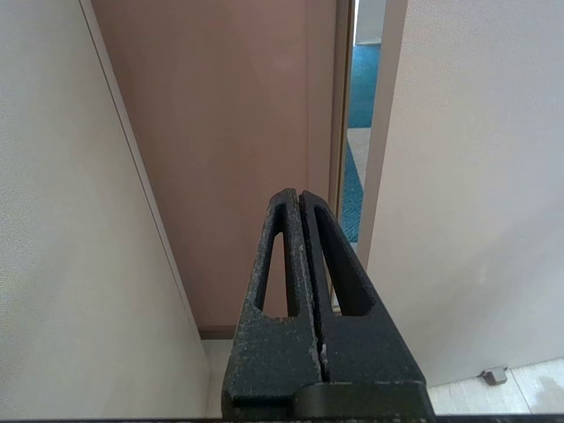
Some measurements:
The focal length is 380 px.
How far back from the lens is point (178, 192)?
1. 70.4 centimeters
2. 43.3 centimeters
1
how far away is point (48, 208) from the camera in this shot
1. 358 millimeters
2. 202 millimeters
1
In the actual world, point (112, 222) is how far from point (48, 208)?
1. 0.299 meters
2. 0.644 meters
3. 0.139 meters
3
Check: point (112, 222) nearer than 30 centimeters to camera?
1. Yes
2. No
2
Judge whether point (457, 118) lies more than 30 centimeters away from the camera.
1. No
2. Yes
2
